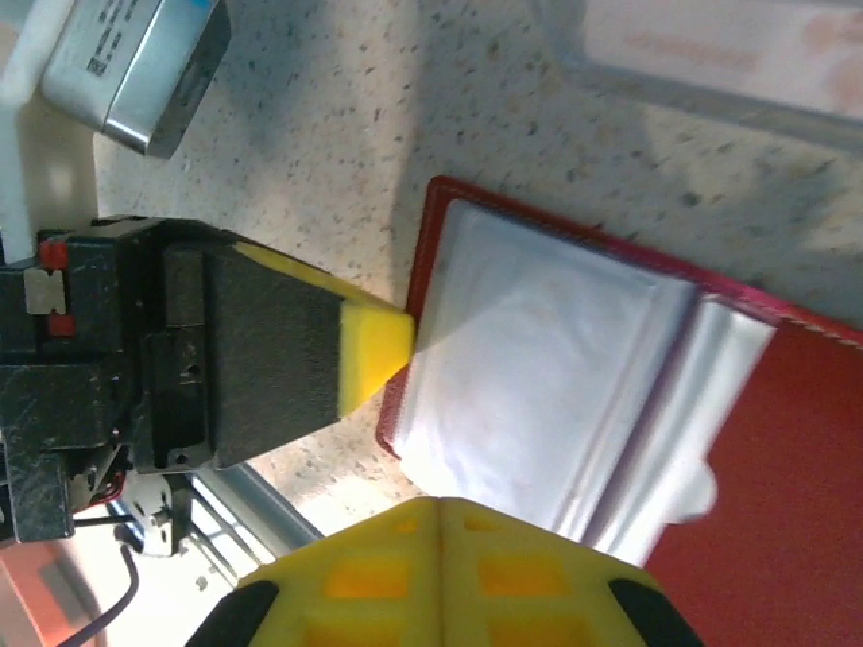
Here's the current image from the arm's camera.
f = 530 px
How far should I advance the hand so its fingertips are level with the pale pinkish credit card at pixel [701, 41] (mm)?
62 mm forward.
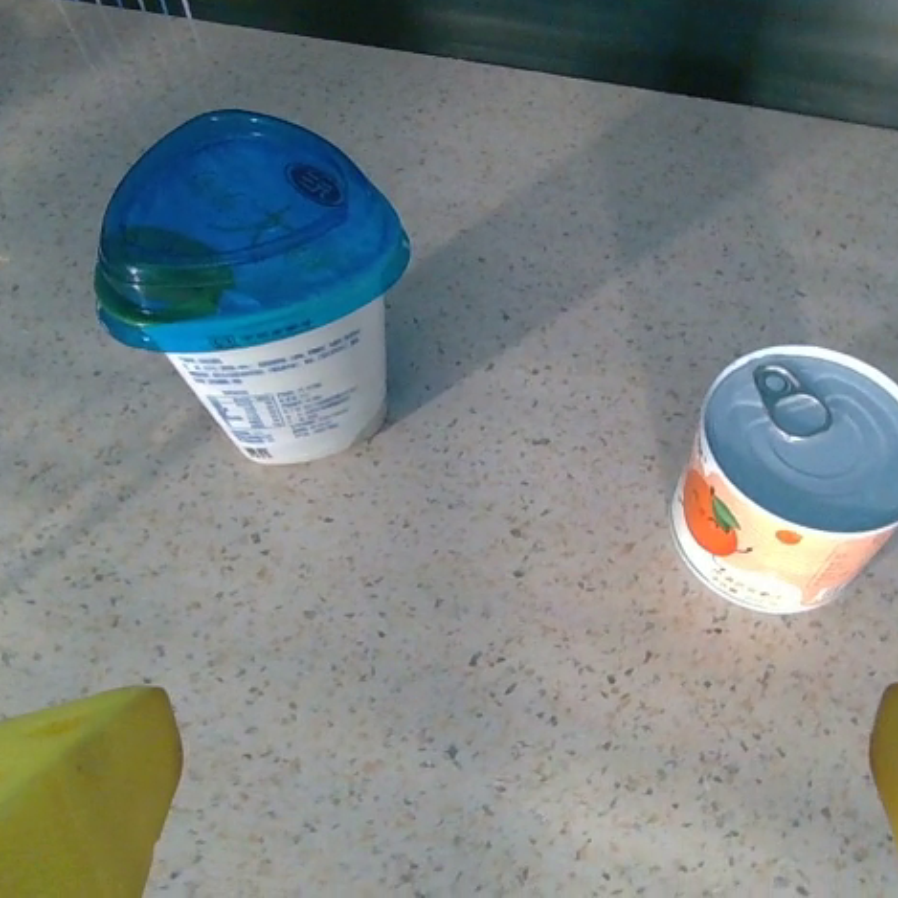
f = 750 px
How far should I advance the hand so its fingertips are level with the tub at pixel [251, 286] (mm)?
150 mm forward.
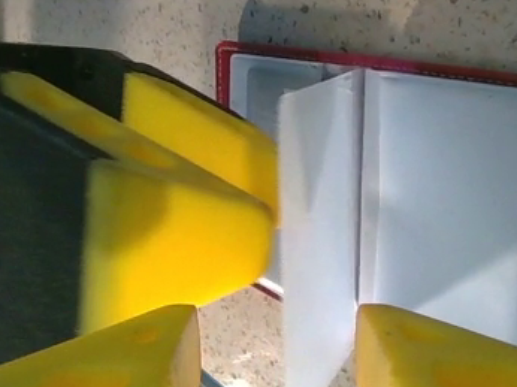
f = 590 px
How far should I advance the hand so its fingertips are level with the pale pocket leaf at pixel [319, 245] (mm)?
69 mm forward.
